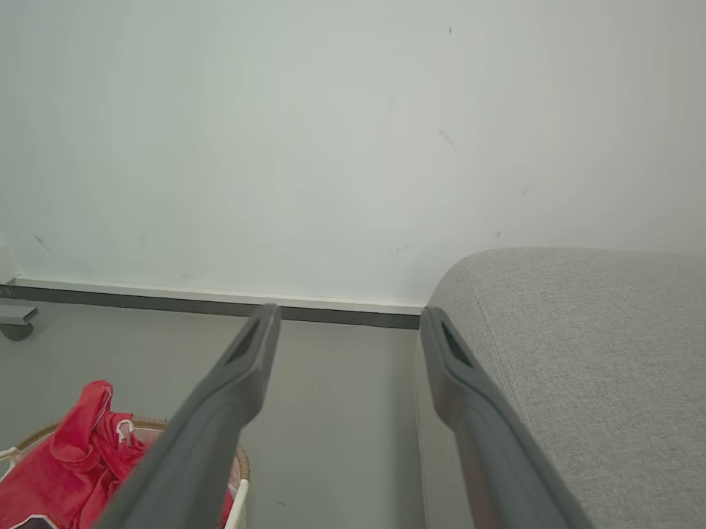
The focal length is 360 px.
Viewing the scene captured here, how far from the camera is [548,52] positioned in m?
0.57

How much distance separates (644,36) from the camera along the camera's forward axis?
1.786 ft

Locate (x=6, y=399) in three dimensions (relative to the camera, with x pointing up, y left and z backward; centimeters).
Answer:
(-25.4, 66.0, -63.8)

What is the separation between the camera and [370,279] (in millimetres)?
800

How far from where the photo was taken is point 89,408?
0.43m

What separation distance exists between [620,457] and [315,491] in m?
0.44

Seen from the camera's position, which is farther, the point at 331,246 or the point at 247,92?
the point at 331,246

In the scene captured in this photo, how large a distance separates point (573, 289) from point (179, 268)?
0.78 metres

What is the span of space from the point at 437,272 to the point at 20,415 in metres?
0.84

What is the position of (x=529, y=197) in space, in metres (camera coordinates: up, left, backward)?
(0.127, -0.332, -0.682)

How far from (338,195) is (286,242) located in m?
0.15

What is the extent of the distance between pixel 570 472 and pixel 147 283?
2.979ft

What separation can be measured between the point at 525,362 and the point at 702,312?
0.17m

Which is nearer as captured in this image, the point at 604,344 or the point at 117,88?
the point at 604,344

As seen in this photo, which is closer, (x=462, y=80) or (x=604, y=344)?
(x=604, y=344)

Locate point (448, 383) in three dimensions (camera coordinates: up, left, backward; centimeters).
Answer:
(-2.7, -2.2, -8.1)

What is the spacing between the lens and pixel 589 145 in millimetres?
628

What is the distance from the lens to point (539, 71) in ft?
1.92

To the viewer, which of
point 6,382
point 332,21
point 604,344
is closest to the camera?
point 604,344

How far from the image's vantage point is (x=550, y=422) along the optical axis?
0.25 m

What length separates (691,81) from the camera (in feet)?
1.85

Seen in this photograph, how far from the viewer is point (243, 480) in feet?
1.24

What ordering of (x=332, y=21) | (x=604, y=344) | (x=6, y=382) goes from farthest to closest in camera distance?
(x=6, y=382), (x=332, y=21), (x=604, y=344)
